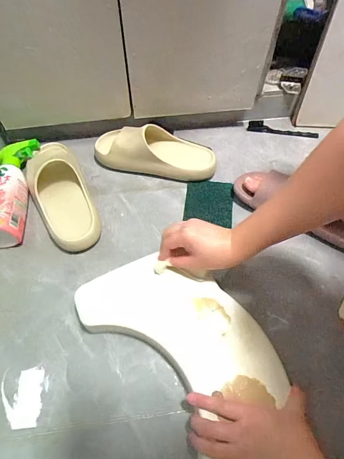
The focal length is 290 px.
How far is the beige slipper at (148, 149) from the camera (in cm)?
63.1
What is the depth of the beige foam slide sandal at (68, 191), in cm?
56.6
